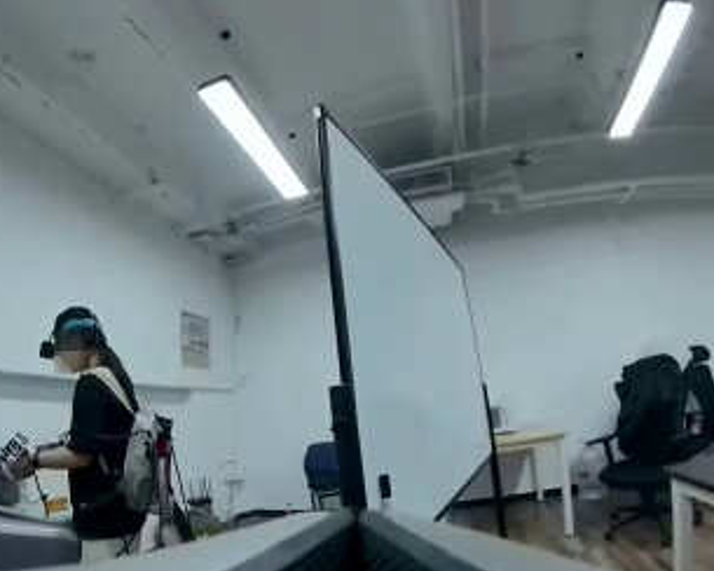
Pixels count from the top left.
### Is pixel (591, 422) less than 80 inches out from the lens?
Nope

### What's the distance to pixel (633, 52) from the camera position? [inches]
The depth is 98.4 inches.

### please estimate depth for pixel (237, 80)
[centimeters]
It's 252.7 centimeters away.

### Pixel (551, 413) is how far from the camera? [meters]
Estimated at 2.999 meters.

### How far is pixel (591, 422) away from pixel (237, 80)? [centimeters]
Somewhere around 431.3 centimeters.

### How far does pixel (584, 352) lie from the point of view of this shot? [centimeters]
308.6 centimeters.

